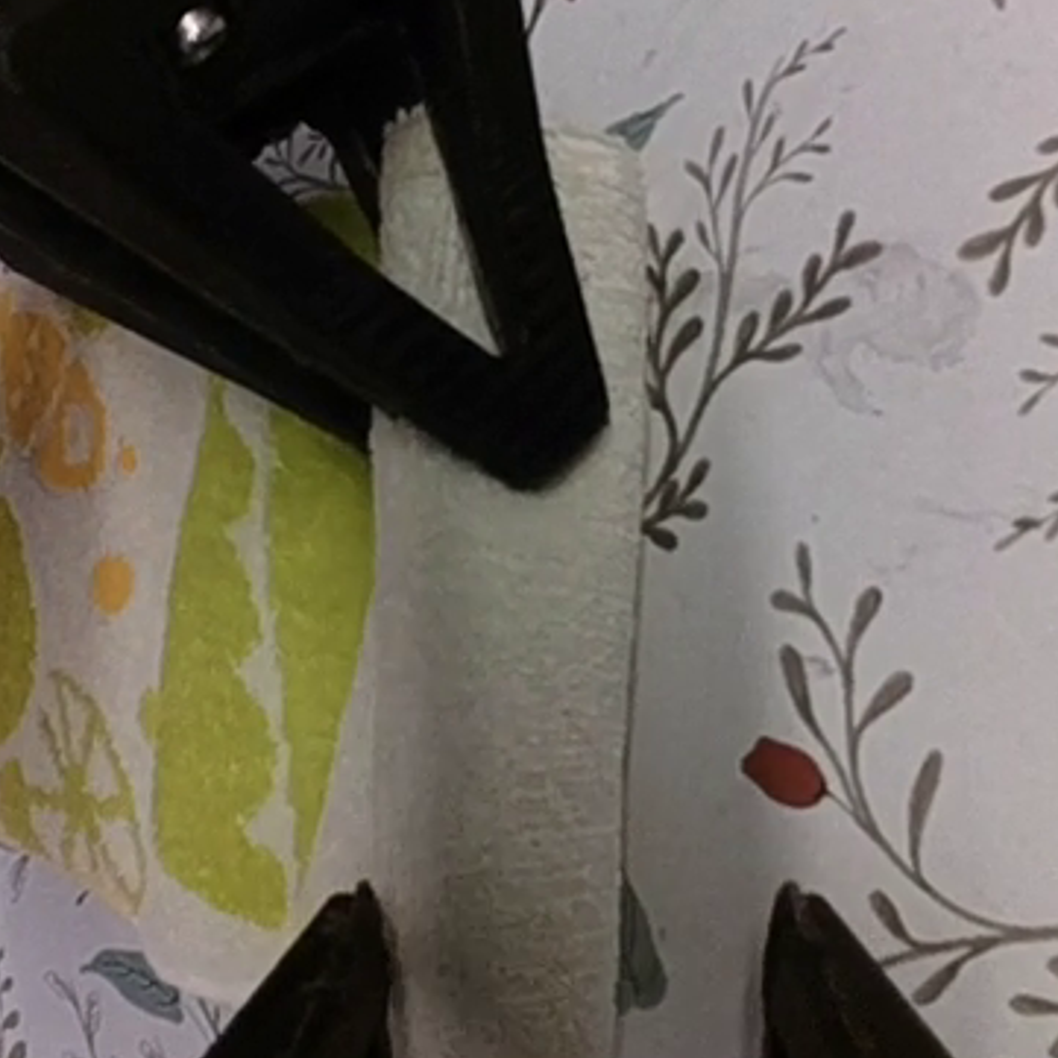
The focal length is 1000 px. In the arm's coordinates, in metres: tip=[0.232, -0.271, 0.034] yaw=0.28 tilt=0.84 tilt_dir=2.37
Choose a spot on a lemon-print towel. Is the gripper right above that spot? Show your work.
Lemon-print towel: pixel (148, 540)
Going straight down, the gripper lands at: (693, 884)
Error right in the image ≈ -0.092 m
Error up in the image ≈ 0.048 m
Image right, in the arm's axes = (cos(yaw), sin(yaw)) = (cos(0.28), sin(0.28)) = (0.961, 0.276)
Image up, in the arm's axes = (-sin(yaw), cos(yaw)) = (-0.276, 0.961)
Move = error right · image right + error up · image up = -0.092 · (0.961, 0.276) + 0.048 · (-0.276, 0.961) = (-0.102, 0.021) m
Goal = tip + move = (0.232, -0.271) + (-0.102, 0.021) = (0.130, -0.250) m
Distance to move = √((-0.102)² + 0.021²) = 0.104 m
Lined up (within 0.02 m)? 0.104 ≥ 0.02, so no
